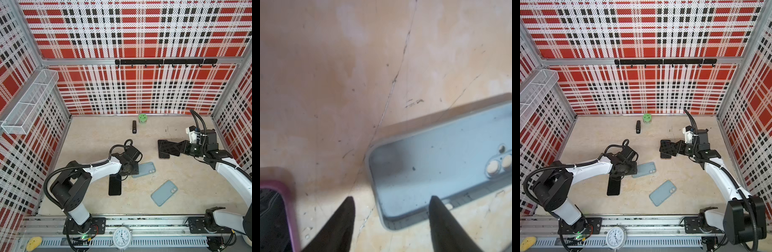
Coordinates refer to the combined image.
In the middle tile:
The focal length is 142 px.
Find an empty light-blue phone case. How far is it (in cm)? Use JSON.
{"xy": [448, 161], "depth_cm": 12.8}
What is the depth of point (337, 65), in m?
0.10
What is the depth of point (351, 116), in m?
0.10
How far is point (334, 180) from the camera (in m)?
0.11
